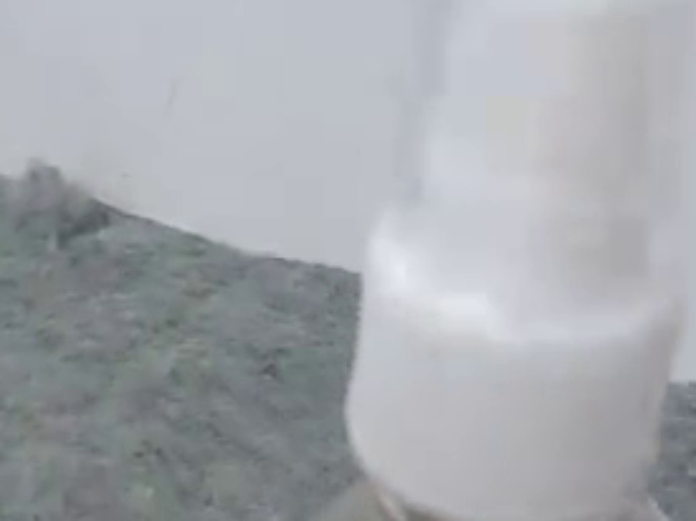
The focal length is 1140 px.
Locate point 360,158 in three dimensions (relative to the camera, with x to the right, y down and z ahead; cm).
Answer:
(0.4, -2.7, 30.8)

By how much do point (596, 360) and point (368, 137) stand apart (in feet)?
0.710

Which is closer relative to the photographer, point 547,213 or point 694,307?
point 547,213

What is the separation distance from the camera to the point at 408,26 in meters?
0.283

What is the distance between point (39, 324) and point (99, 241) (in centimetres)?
4.7

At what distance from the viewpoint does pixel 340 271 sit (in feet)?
1.080

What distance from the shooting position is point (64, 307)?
319mm

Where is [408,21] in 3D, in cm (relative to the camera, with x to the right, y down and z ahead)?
(1.5, -5.8, 28.3)

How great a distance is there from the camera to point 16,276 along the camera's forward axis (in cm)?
33.5

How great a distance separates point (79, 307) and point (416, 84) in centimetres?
11.1

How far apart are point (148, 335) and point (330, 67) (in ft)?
0.279

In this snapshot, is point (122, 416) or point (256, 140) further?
point (256, 140)

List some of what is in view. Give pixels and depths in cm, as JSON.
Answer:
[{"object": "capped bottle", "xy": [509, 418], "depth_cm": 9.4}]

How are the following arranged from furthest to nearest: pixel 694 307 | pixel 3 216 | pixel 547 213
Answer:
1. pixel 3 216
2. pixel 694 307
3. pixel 547 213

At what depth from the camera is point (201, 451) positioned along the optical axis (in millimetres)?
260

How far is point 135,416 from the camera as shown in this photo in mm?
273

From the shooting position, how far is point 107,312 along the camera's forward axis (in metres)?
0.316

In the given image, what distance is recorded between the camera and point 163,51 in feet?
1.089
